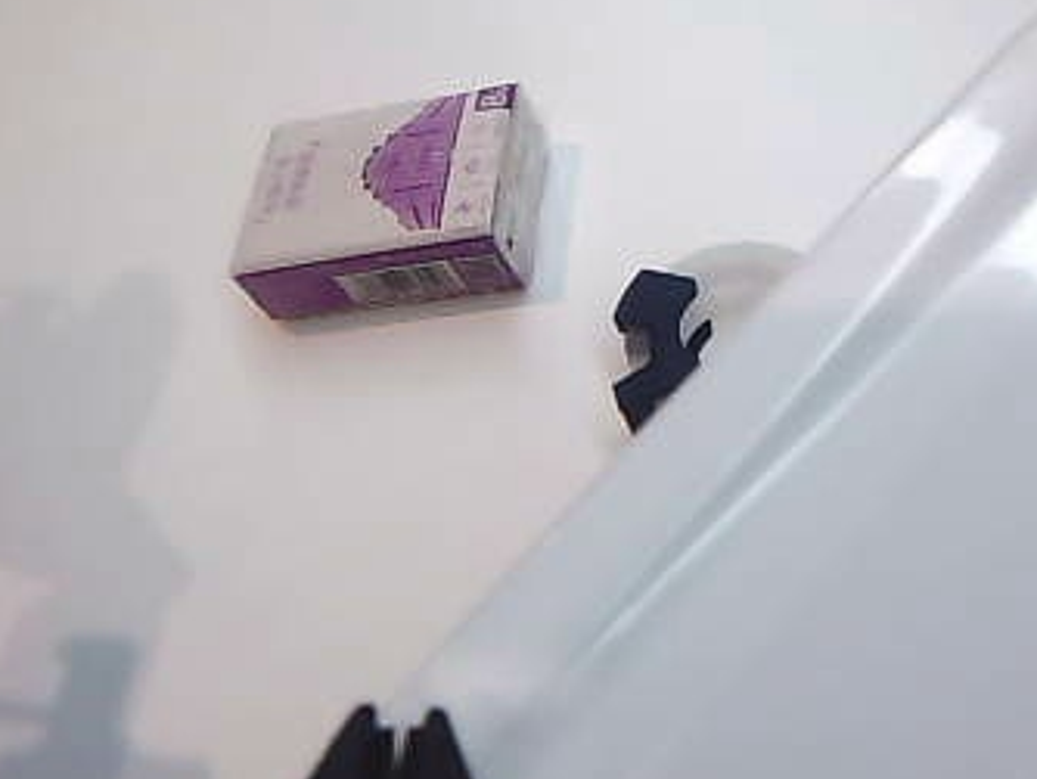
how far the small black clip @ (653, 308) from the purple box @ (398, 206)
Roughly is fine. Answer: about 7 centimeters
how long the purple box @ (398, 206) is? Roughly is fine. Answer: about 8 centimeters
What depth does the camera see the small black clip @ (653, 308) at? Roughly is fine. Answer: about 32 centimeters
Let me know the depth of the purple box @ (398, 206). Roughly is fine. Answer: about 35 centimeters
